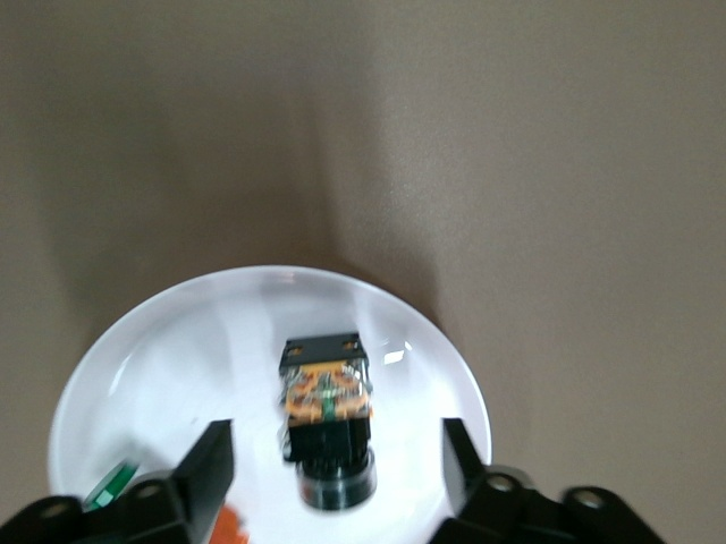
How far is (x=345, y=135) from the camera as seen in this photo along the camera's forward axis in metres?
0.172

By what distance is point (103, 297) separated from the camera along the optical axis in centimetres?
17.9

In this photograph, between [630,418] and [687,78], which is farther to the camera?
[630,418]

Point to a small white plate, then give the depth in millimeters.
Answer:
[149, 340], 179 millimeters

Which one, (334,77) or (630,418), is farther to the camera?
(630,418)

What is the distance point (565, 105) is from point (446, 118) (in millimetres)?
49

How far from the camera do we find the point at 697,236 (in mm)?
194

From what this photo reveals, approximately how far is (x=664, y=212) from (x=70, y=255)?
25.0 cm

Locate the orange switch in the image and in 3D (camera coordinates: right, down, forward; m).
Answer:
[327, 414], at (-0.015, 0.054, 0.167)

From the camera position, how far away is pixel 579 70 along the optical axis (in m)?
0.173

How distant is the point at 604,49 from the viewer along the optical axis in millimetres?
172

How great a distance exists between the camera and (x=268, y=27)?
16.0 centimetres

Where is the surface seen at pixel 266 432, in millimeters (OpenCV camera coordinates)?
(-45, 71, 196)

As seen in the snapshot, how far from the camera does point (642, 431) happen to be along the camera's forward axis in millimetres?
218

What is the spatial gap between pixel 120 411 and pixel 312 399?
0.088 meters

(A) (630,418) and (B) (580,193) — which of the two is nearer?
(B) (580,193)

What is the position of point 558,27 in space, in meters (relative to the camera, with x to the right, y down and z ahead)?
(0.075, -0.095, 0.168)

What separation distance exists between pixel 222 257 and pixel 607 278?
6.62 inches

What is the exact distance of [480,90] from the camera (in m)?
0.172
